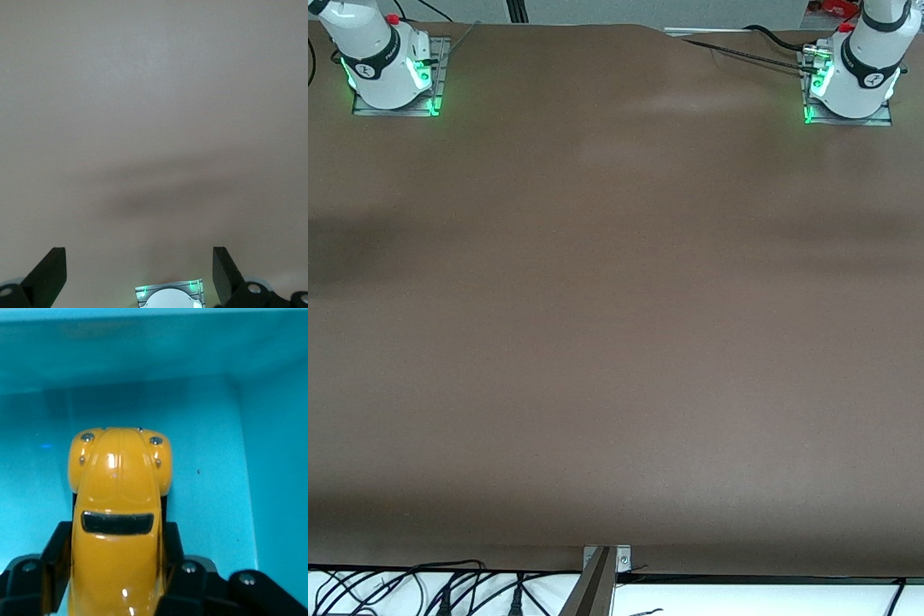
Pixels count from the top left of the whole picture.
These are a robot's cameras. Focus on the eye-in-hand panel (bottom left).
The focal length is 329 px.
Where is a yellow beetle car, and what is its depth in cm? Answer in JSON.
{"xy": [117, 531], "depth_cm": 13.5}
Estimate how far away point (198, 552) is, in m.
0.22
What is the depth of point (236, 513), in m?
0.23
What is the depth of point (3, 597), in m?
0.10
